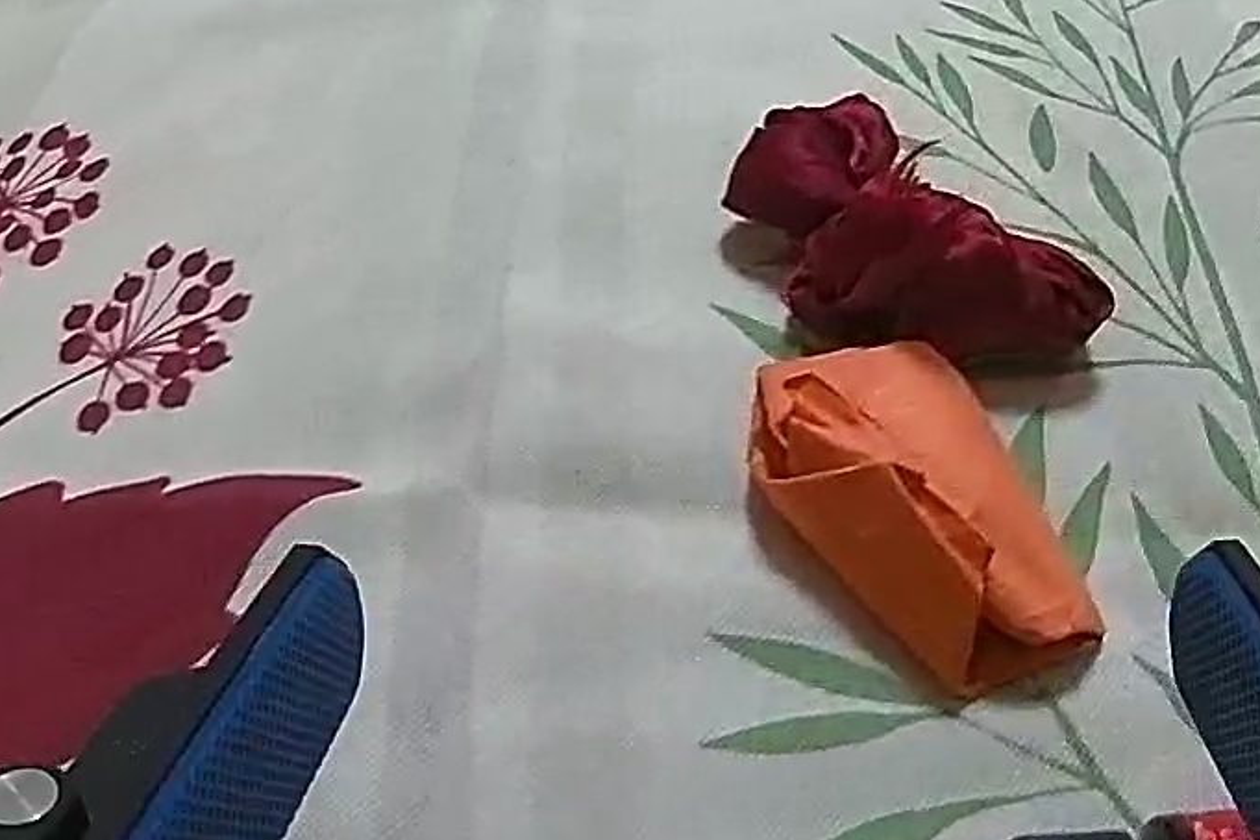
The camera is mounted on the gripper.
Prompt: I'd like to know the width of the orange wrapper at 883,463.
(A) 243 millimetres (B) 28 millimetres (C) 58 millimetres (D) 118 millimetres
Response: B

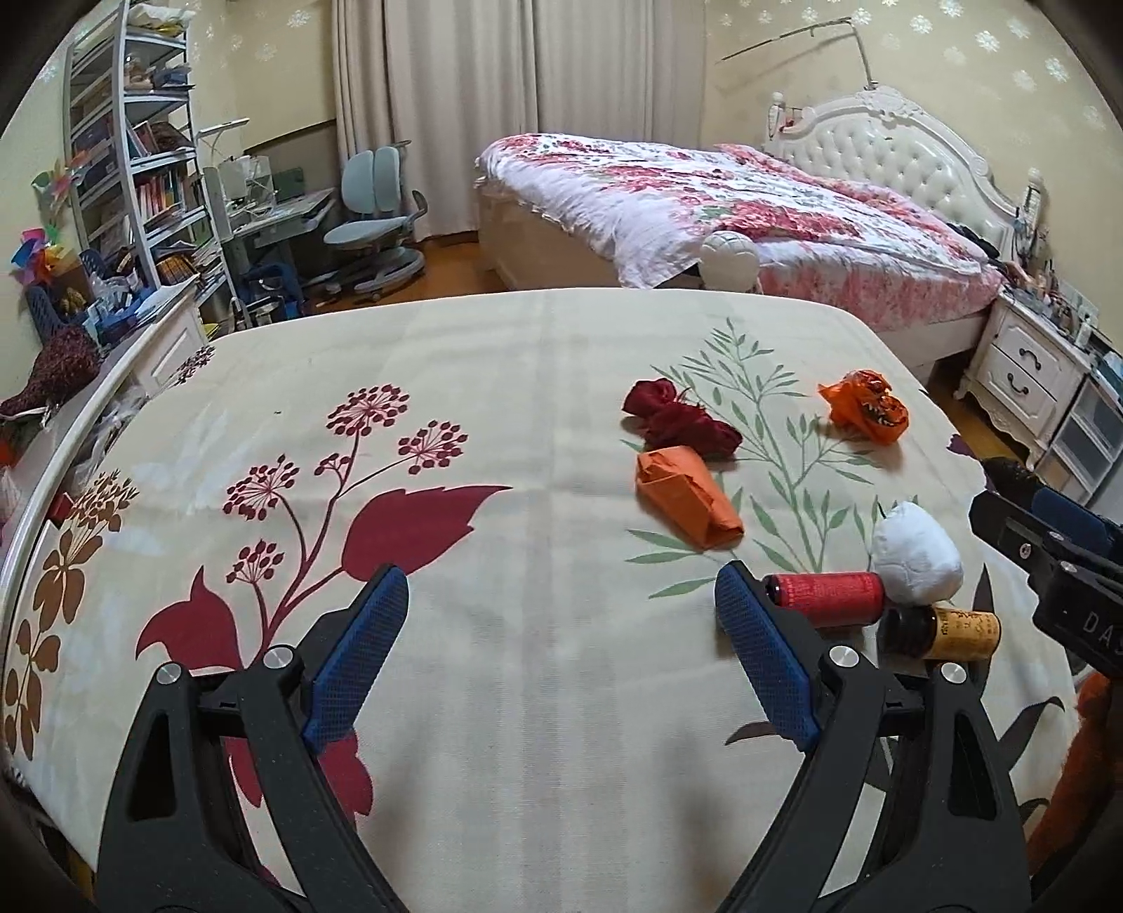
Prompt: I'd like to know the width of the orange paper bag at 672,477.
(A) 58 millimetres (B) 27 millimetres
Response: B

